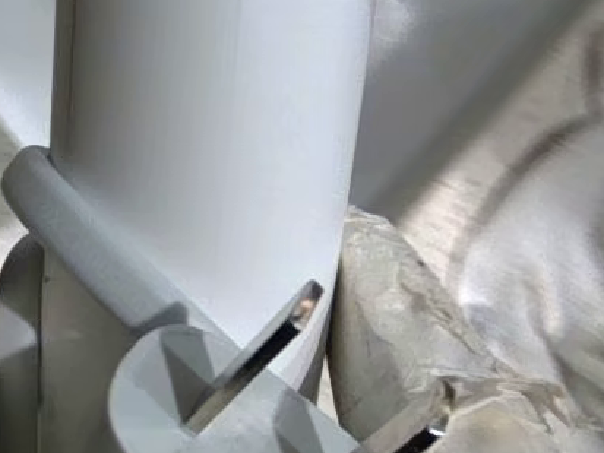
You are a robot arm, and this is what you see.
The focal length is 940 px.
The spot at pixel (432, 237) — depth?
Looks like 51.2 cm.
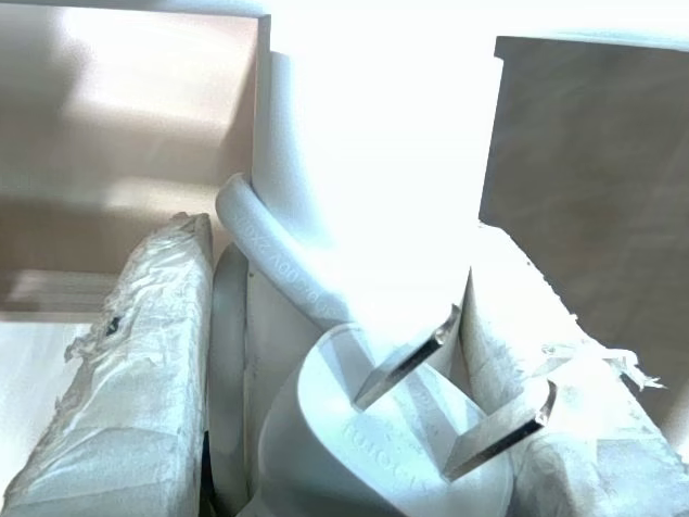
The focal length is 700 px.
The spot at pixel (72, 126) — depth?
Looks like 43.0 cm.
